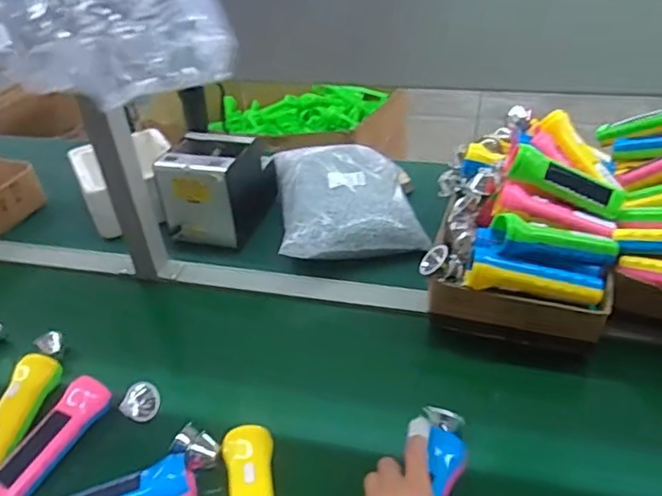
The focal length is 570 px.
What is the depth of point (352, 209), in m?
0.917
